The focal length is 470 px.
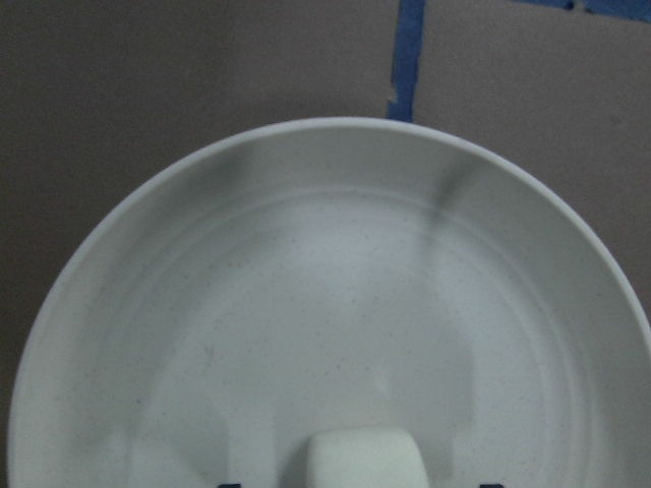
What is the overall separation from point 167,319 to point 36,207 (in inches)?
2.37

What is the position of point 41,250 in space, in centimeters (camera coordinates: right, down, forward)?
(-10.0, 0.1, 16.6)

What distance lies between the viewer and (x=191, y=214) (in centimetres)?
15.9

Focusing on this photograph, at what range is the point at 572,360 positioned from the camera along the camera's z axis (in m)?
0.170

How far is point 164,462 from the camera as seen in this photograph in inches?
6.59

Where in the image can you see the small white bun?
(366, 460)

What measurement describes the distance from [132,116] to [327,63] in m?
0.072

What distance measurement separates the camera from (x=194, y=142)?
0.169m

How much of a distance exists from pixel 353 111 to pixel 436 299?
0.246 feet

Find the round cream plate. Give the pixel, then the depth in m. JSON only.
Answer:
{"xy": [305, 255], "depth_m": 0.170}

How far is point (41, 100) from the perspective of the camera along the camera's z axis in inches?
6.50

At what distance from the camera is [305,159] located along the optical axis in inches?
6.17

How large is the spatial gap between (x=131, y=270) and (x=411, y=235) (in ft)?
0.321

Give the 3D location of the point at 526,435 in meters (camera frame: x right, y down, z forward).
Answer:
(0.074, 0.070, 0.174)

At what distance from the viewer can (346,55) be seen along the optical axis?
0.172 m

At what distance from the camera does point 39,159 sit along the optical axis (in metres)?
0.165
